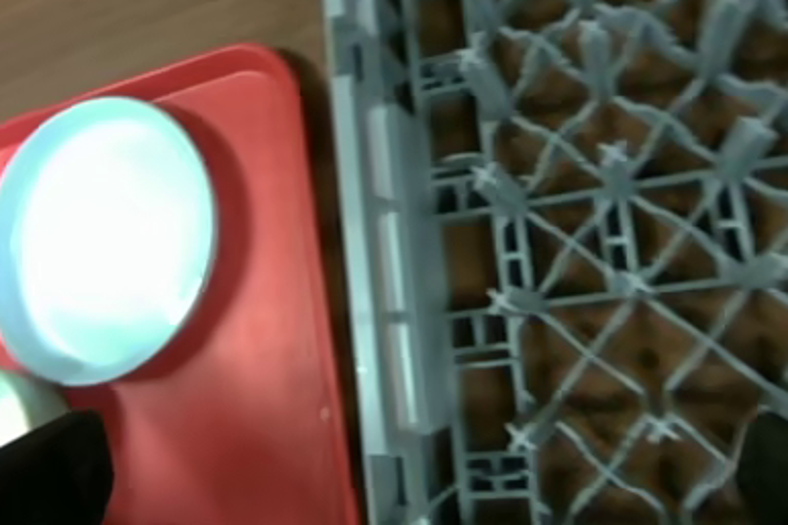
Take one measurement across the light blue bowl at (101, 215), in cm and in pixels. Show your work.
Actual size ≈ 18.7 cm
Edge pixels: (32, 372), (162, 112)
Size in the image = sqrt((162 - 32)^2 + (372 - 112)^2) = 291 px
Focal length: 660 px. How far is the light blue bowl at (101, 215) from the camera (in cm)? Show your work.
Depth = focal length * actual size / size in the image = 660 * 18.7 / 291 = 42.4 cm
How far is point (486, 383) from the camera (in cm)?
34.4
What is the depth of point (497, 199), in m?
0.312
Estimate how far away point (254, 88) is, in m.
0.422
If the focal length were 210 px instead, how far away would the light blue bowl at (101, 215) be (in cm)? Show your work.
Depth = focal length * actual size / size in the image = 210 * 18.7 / 291 = 13.5 cm
